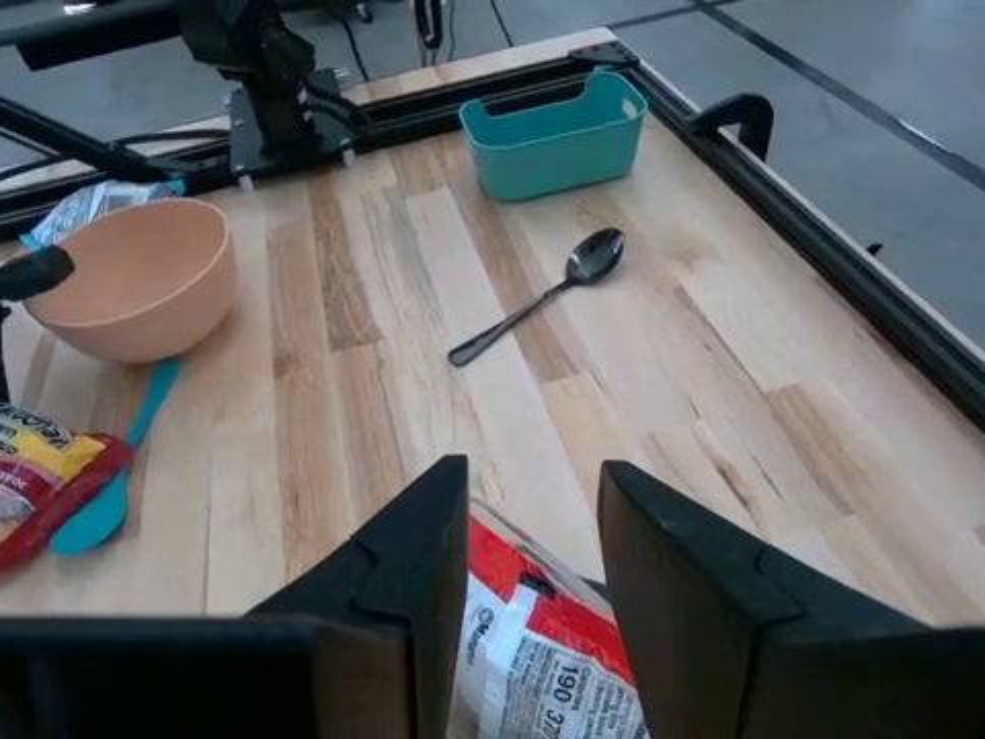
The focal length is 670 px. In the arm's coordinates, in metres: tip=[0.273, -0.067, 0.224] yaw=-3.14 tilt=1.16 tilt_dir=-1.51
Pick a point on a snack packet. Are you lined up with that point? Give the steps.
Snack packet: pixel (544, 678)
Spot straight below the gripper: below the image
Offset right in the image ≈ -0.003 m
Offset up in the image ≈ 0.015 m
Image right, in the arm's axes = (cos(yaw), sin(yaw)) = (cos(-3.14), sin(-3.14)) = (-1.000, -0.002)
Image up, in the arm's axes = (-sin(yaw), cos(yaw)) = (0.002, -1.000)
Move = offset right × image right + offset up × image up = -0.003 × (-1.000, -0.002) + 0.015 × (0.002, -1.000) = (0.003, -0.015) m
Target = tip + move = (0.273, -0.067) + (0.003, -0.015) = (0.276, -0.082) m
Distance to move = √(0.003² + (-0.015)²) = 0.015 m
Lined up (within 0.02 m)? 0.015 < 0.02, so yes
